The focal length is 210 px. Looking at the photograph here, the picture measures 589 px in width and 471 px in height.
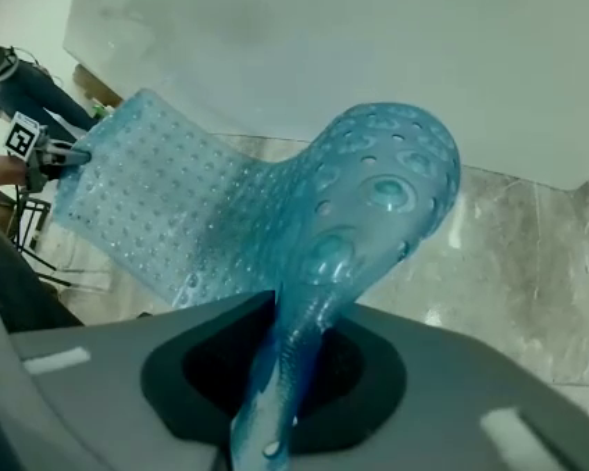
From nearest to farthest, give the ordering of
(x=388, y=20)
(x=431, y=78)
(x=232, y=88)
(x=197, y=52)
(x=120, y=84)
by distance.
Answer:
(x=388, y=20)
(x=431, y=78)
(x=197, y=52)
(x=232, y=88)
(x=120, y=84)

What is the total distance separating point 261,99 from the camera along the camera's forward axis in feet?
1.172

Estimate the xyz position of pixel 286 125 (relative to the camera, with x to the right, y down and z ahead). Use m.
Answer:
(-0.015, -0.238, 0.416)

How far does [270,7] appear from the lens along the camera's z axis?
0.166m

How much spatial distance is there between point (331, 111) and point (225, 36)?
221 mm

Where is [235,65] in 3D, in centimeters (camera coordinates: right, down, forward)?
(-10.4, -29.7, 28.7)

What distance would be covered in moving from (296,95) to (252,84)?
0.092m

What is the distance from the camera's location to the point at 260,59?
258mm

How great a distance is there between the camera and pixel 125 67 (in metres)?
0.368

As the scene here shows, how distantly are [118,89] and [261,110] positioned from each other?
2.160 feet

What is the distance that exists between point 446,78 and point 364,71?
10.9 cm

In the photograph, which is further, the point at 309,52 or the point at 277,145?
the point at 277,145

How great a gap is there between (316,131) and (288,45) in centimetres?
19.3

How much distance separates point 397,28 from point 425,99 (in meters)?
0.111

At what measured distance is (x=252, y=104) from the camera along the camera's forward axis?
0.387 meters

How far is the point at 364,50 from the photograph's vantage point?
0.635ft

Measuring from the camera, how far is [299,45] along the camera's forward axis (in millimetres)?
215

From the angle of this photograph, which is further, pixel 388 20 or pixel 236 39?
pixel 236 39

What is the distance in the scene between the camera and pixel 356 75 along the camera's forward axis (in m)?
0.236

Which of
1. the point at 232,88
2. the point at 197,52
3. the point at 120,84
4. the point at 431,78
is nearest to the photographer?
the point at 431,78

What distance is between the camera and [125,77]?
1.373 ft

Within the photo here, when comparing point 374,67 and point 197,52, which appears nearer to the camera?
point 374,67

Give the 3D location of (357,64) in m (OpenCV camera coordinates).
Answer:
(0.090, -0.224, 0.218)
